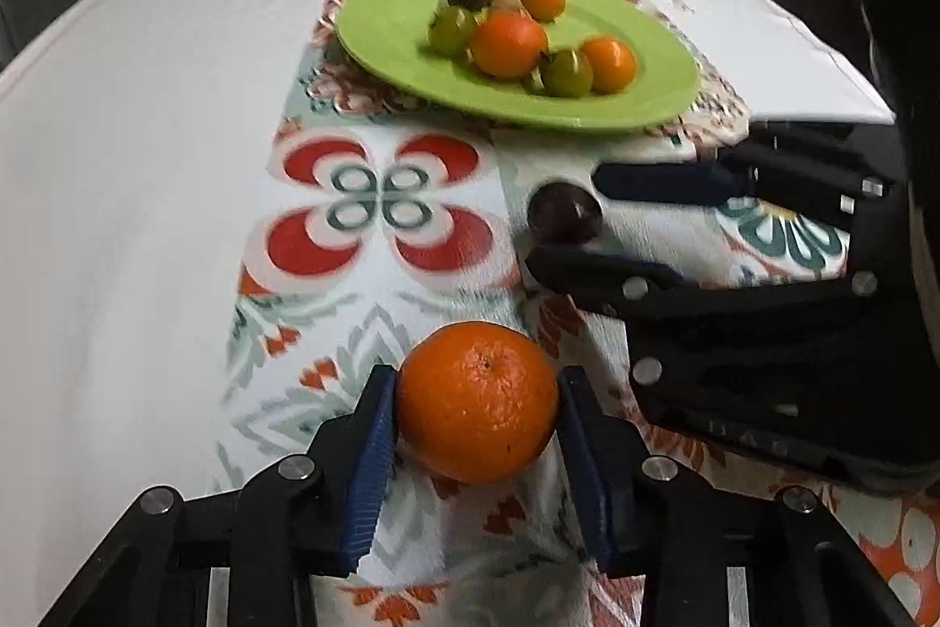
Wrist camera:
For the dark fruit at pixel (562, 213) to get to the green plate at pixel (384, 21), it must be dragged across the image to the left.
Vertical direction of the orange at pixel (475, 396) from the green plate at pixel (384, 21) in the frame: down
In the camera's frame, moving the orange at pixel (475, 396) to where the dark fruit at pixel (562, 213) is takes 3.0 cm to the right, 4.3 cm up and 7.0 cm forward.
Pushing the orange at pixel (475, 396) to the green plate at pixel (384, 21) moves it, in depth from the camera, farther
